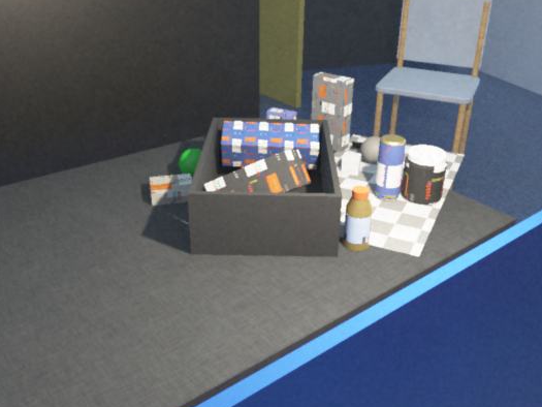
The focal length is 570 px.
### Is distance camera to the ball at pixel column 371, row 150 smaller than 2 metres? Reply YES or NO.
YES.

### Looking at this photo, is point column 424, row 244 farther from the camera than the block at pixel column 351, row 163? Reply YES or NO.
NO.

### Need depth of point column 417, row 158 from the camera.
1.14 metres.

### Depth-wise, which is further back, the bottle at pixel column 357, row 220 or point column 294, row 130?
Point column 294, row 130.

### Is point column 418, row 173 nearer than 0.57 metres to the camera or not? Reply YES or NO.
NO.

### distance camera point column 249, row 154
1.22 metres.

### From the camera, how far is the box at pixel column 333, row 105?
1.39 metres.

